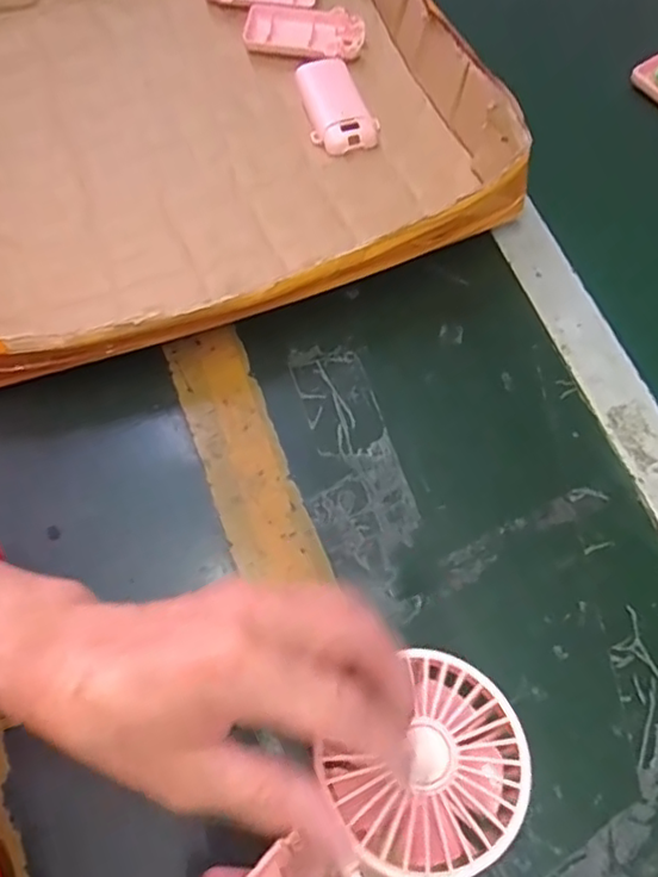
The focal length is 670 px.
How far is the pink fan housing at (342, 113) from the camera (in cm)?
51.6
